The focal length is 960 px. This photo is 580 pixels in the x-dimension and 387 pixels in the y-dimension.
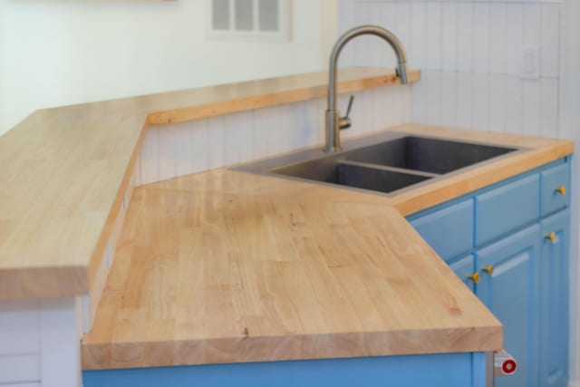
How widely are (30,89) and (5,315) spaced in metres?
5.72

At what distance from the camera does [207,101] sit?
2.77 metres

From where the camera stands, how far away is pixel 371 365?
164cm

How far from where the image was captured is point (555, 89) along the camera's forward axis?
3262 mm

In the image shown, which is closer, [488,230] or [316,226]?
[316,226]

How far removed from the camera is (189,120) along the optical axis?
2.72m

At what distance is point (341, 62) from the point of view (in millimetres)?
3873

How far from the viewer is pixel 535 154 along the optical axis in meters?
3.07

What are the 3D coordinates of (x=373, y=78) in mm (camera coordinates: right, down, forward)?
(294, -404, 3381)

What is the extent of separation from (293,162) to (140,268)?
1108mm

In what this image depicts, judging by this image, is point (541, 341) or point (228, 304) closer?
point (228, 304)

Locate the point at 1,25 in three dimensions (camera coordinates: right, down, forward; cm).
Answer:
(-206, -119, 686)

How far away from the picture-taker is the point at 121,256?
6.61ft

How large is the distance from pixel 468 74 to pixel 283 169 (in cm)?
94

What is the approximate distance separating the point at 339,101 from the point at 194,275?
1556 millimetres

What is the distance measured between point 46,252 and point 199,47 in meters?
5.20

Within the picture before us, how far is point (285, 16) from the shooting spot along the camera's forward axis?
599 cm

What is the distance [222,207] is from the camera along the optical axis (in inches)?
96.2

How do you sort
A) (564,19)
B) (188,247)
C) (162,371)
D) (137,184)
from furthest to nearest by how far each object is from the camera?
(564,19) > (137,184) > (188,247) > (162,371)

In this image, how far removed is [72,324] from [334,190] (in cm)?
126

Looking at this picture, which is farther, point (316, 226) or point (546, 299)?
point (546, 299)

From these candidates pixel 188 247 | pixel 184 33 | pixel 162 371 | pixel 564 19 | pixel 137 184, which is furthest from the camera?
pixel 184 33

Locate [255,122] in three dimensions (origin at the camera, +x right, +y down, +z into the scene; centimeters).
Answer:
(-11, -22, 295)
